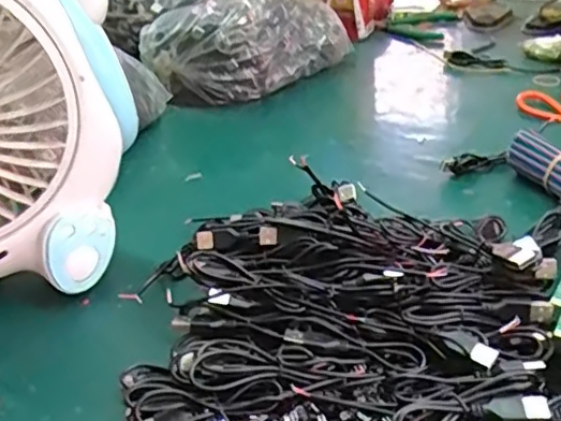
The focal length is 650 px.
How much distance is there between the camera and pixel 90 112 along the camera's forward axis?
1.433 feet

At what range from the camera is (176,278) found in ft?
1.593

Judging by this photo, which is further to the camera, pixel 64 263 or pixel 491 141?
pixel 491 141

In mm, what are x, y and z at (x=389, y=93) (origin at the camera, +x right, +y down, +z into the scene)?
(126, -134, 750)

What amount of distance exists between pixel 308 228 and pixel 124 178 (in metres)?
0.272

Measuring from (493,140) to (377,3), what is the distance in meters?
0.398

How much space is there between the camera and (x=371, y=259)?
41.8cm

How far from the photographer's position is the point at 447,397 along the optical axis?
1.100 ft

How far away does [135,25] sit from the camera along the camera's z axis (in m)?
0.814

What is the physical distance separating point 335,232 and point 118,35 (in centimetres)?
51.8

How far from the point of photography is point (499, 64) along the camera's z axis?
80.2cm

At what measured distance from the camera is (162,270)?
0.478 meters

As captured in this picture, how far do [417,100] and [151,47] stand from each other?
12.20 inches

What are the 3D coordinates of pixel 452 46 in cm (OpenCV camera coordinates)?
(23.1, -22.0, 86.9)

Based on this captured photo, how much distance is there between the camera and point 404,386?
350 mm

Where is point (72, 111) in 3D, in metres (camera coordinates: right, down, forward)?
(-0.135, -0.064, 0.430)

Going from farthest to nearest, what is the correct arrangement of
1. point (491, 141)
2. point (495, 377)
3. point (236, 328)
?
point (491, 141)
point (236, 328)
point (495, 377)

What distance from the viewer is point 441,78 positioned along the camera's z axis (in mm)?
777

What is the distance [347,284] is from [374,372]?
0.059m

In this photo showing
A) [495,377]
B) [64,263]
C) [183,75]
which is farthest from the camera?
[183,75]

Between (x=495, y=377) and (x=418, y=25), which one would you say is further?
(x=418, y=25)

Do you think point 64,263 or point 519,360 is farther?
point 64,263

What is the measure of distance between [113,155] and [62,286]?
99 millimetres
